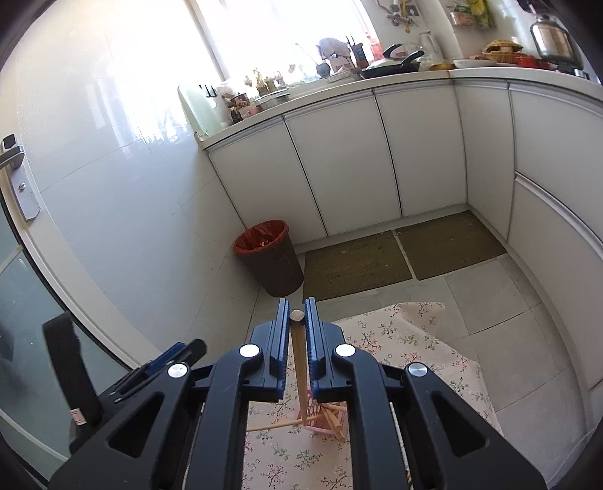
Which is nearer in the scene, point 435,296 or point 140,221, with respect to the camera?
point 140,221

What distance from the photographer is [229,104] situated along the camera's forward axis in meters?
1.277

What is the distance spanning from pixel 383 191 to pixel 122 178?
1.060 metres

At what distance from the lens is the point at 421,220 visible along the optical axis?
1.126 m

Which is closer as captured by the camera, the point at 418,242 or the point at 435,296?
the point at 435,296

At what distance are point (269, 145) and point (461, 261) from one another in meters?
0.994

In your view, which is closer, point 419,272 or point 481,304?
point 481,304

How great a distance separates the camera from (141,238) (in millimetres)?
569

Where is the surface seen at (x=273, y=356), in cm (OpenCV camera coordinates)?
(-0.9, 4.0, 7.9)

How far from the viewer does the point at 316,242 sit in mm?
1263

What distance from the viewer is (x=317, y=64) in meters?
1.152

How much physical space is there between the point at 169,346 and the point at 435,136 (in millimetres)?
1312

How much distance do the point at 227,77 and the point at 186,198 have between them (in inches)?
44.43

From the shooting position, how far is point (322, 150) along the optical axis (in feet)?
3.104

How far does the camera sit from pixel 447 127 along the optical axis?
791mm

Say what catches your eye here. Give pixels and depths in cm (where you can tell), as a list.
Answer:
- basket [320, 415]: 31.1 cm
- wooden chopstick [300, 373]

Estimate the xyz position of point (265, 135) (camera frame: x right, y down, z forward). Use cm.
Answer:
(-14.1, -49.5, 92.4)

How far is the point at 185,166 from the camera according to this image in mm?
822
